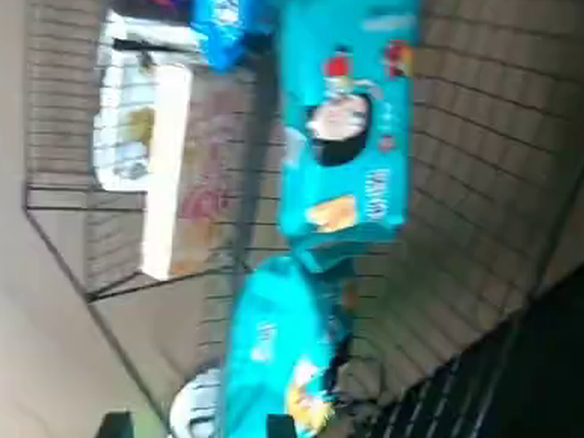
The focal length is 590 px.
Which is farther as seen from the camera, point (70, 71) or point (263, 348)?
point (70, 71)

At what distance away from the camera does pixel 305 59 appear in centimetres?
21.2

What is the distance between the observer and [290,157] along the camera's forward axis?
239 millimetres

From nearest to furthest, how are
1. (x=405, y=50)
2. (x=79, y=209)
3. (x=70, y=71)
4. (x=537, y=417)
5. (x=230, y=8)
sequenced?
(x=405, y=50) → (x=230, y=8) → (x=70, y=71) → (x=79, y=209) → (x=537, y=417)

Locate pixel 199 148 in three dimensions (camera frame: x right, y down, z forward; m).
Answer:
(-0.065, -0.049, 0.409)

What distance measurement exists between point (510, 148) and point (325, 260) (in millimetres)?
593

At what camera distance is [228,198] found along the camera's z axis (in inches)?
17.99

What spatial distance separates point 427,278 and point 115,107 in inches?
19.14

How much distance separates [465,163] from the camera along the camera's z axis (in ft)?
2.460

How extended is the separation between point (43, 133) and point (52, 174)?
1.66 inches

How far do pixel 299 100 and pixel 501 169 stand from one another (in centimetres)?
61.8

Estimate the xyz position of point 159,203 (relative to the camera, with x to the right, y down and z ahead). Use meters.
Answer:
(-0.094, -0.011, 0.406)

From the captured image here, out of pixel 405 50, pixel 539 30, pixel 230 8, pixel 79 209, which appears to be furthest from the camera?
pixel 539 30

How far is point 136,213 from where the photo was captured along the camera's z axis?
1.998 ft

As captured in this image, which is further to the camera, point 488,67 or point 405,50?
point 488,67

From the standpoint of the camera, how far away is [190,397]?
71.8cm

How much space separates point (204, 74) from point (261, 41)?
0.046 metres

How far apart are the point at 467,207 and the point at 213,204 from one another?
1.449 ft

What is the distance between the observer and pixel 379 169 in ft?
0.795

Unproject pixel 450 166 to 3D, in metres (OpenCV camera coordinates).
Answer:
(0.193, -0.064, 0.744)

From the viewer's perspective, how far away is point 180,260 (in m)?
0.427

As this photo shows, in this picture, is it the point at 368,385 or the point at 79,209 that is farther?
the point at 368,385

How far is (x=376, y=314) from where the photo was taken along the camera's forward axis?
0.797 m
